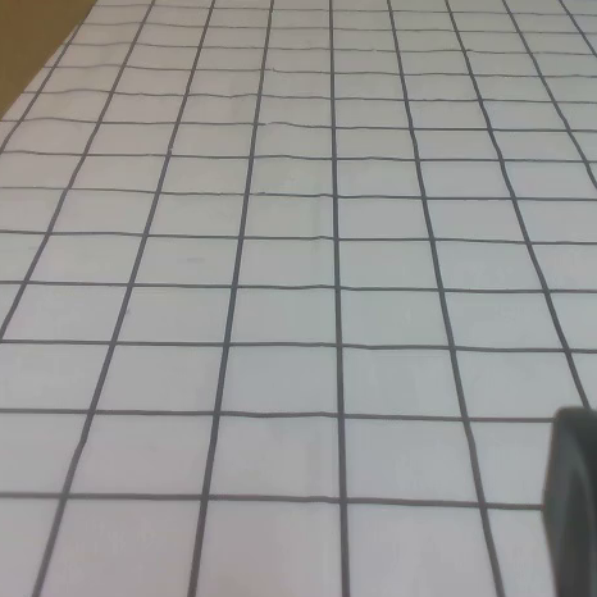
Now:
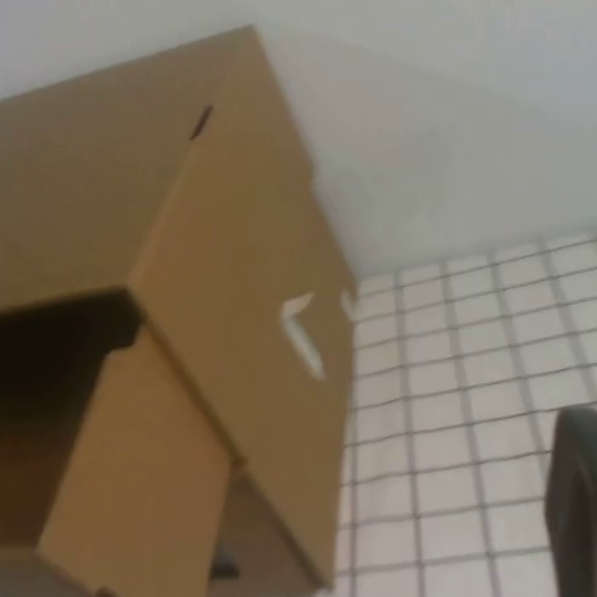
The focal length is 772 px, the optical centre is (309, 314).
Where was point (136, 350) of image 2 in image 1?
out of view
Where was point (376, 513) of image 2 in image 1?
[53, 114]
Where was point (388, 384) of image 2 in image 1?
[115, 35]
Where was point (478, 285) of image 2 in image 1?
out of view
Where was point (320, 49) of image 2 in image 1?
out of view
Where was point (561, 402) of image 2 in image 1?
[295, 72]
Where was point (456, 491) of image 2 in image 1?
[156, 112]
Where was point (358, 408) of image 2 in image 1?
[71, 44]
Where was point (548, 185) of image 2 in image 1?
out of view
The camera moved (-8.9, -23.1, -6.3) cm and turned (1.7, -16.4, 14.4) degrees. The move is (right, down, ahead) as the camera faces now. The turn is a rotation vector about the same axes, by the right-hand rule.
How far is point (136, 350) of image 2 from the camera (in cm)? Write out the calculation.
In image 1: out of view, so can't triangulate
Estimated depth ≈ 39.6 cm
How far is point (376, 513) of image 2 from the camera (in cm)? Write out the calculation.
In image 1: (53, 114)
Lens distortion: small
With the camera's turn undone = (53, 114) rotated by (-1.7, 16.4, -14.4) degrees = (246, 188)
Disparity in y = 188 − 513 = -325 px
Pixels from centre = 188 − 314 = -126 px
Depth = (focal length × move down − pixels from centre × move ahead) ÷ disparity = (772 × (-23.1) − (-126) × (-6.3)) ÷ (-325) = (-17833.2 − 793.8) ÷ (-325) = -18627 ÷ (-325) = 57.3 cm
